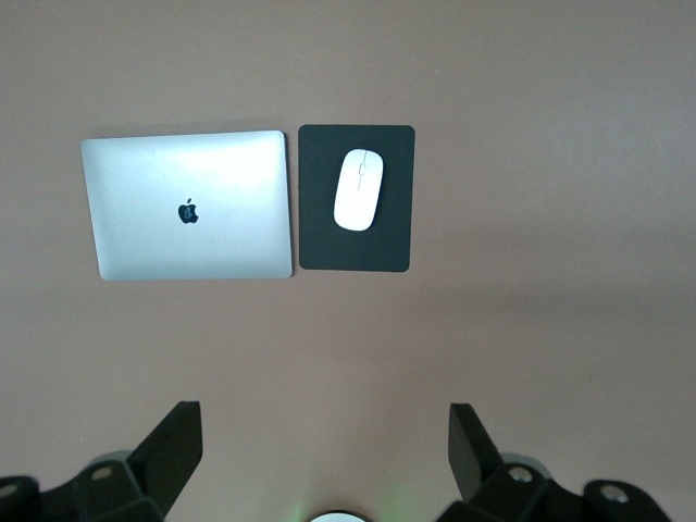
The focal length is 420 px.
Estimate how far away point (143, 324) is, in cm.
66.7
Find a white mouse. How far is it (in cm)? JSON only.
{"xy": [361, 171], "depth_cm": 58.8}
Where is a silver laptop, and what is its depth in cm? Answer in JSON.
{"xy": [187, 207], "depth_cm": 62.1}
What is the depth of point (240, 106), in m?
0.594
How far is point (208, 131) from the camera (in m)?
0.603
